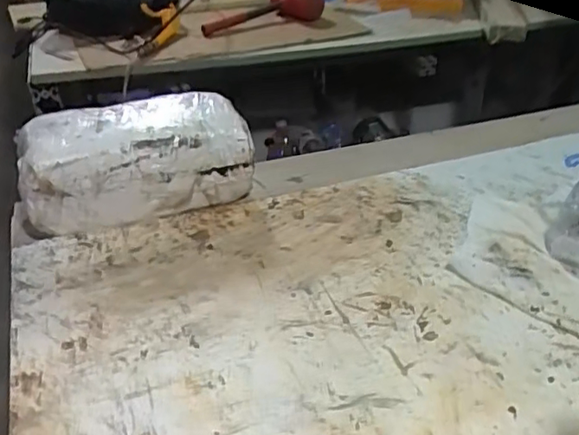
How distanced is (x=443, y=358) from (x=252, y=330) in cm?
17.2

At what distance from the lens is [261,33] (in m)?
1.636

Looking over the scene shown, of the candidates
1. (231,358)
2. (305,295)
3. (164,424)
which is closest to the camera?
(164,424)

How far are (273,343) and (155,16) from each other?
110.6 centimetres

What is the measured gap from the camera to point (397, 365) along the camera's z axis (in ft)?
1.657

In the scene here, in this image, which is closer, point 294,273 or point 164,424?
point 164,424

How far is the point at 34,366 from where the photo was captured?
1.679 ft

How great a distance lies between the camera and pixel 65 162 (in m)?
0.627

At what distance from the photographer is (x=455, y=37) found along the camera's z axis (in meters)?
1.515

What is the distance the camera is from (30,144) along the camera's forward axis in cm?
65.3

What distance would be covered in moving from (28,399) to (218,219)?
0.291 m

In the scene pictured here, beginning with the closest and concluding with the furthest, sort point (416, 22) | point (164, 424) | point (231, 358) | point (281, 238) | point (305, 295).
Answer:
point (164, 424) → point (231, 358) → point (305, 295) → point (281, 238) → point (416, 22)

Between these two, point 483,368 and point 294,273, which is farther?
point 294,273

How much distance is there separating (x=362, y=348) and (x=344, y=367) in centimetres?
2.9

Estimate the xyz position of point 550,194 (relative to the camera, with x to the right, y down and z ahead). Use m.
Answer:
(0.327, -0.029, 0.727)

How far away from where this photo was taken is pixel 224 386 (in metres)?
0.489

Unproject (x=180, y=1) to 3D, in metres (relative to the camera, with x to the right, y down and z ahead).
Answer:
(-0.256, -0.509, 1.402)

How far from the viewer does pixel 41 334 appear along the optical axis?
1.789ft

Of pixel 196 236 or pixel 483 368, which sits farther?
pixel 196 236

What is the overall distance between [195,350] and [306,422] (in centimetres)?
12.3

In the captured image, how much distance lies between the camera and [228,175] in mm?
706

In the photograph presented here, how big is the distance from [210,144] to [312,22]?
1.025m

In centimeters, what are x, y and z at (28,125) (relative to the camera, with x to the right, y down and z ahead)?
(-30.5, -10.8, 70.3)
